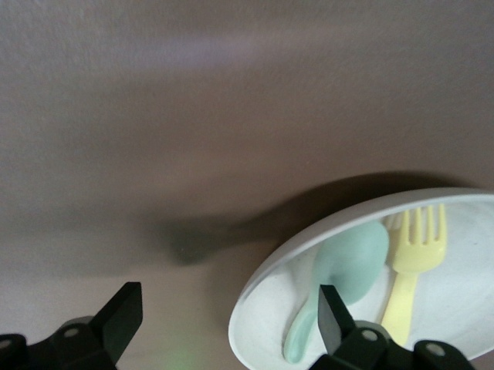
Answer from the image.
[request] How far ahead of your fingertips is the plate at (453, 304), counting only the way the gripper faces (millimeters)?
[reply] About 49mm along the axis.
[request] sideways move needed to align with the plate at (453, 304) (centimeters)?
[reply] It comes to 15.8cm to the right.
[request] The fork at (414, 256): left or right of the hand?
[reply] Pretty sure it's right.
